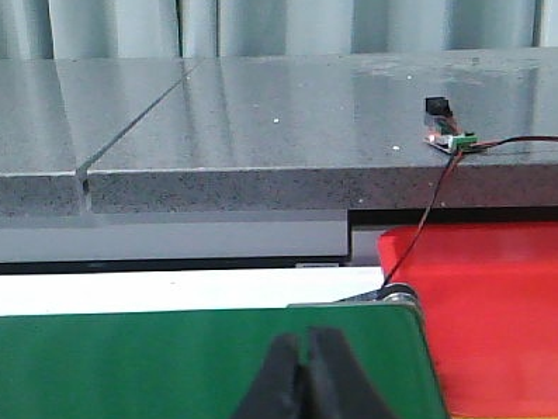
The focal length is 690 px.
Which is nearest the camera out of the surface at (537, 11) and the surface at (146, 273)?
=> the surface at (146, 273)
Give me the depth of the surface at (23, 169).
=> 59.6 cm
Find out if the surface at (239, 197) is farther than 100 cm from the camera
=> nope
What depth does the camera see the surface at (415, 132) at?
=> 65.6 cm
